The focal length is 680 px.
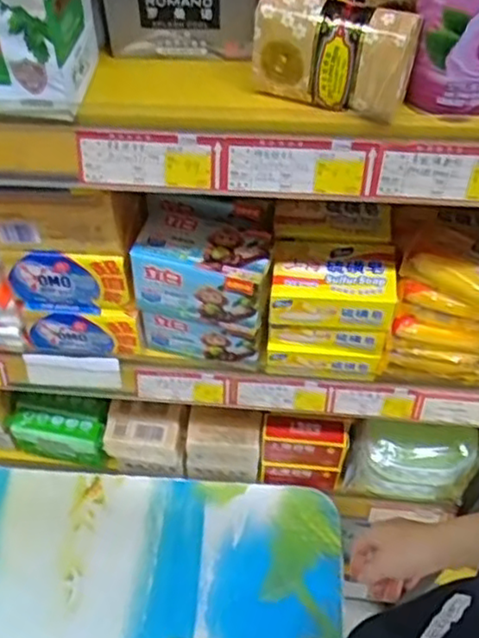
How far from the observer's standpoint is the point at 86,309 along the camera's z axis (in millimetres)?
595

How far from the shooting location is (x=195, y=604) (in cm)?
75.7

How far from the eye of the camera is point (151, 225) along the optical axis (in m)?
0.558

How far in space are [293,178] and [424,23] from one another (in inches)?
4.37

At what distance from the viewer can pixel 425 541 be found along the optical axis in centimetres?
55.8

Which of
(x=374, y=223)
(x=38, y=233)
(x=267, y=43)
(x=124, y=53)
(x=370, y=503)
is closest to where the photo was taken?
(x=267, y=43)

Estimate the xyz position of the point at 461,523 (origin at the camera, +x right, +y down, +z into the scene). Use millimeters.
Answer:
(173, 160, 534)

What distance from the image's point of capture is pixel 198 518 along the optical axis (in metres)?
0.810

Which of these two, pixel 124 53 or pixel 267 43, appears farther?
pixel 124 53

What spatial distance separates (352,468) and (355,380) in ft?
0.746

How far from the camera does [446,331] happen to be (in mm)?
574

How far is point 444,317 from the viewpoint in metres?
0.574

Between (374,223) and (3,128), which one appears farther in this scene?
(374,223)

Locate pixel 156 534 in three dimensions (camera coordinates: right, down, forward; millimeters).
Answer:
(-100, 261, 802)

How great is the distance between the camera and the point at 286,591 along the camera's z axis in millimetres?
759

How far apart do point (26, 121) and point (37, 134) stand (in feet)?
0.035

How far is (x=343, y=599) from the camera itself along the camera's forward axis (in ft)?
2.480

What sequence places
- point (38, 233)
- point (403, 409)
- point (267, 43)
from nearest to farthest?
point (267, 43) → point (38, 233) → point (403, 409)

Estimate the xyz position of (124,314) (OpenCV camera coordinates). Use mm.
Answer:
(-102, -4, 595)

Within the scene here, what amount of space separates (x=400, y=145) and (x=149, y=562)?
0.573m

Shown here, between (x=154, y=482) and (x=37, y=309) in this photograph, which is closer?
(x=37, y=309)

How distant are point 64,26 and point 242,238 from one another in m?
0.218

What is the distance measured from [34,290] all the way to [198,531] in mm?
379
